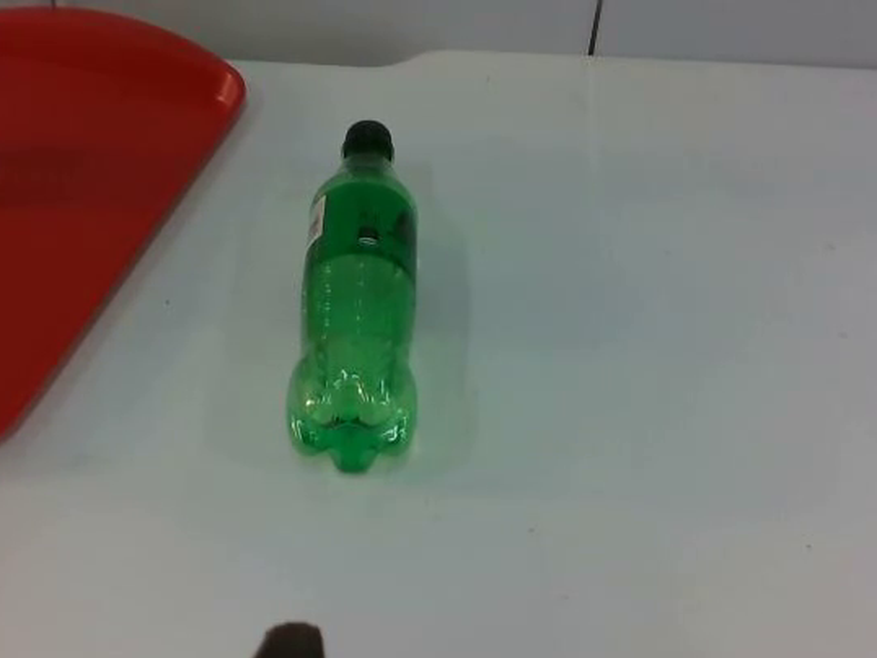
Can the hand, opened 0.03 m, get around the bottle at pixel column 354, row 391? Write 1 for yes and 0 for no. Answer: 0
Based on this photo, what's the distance between the bottle at pixel column 354, row 391 and the red tray at pixel column 96, row 109 (metres)? Answer: 0.351
I'm wondering how far the black cap at pixel column 367, row 137 is from the green label at pixel column 361, row 219. (in metres) Answer: 0.104
Who's farther from the camera here, the black cap or the green label at pixel column 361, row 219? Answer: black cap
Compare the bottle at pixel column 354, row 391 with the red tray: which one is closer to the camera? Answer: bottle
